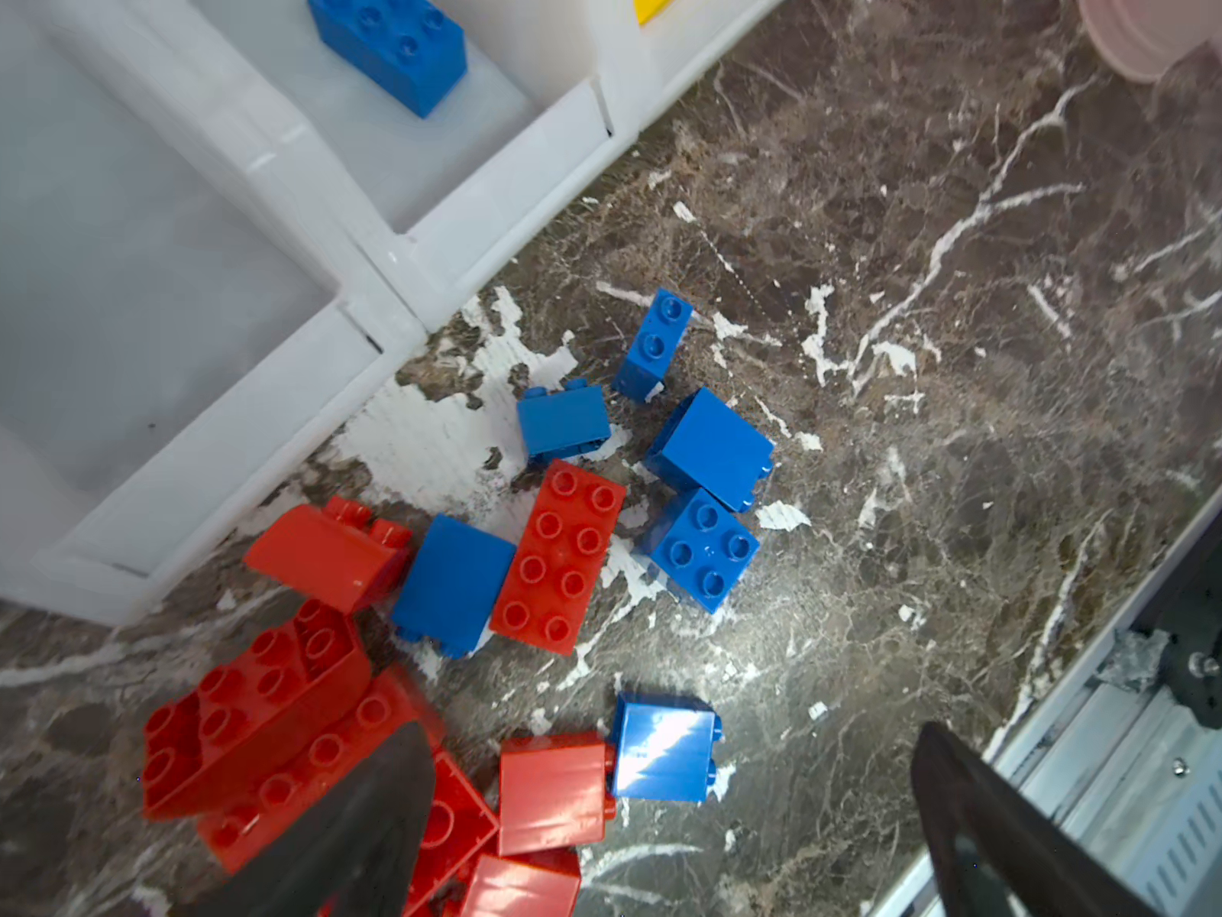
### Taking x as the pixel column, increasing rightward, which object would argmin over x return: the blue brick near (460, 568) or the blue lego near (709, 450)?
the blue brick

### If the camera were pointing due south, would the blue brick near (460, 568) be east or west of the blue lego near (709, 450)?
east

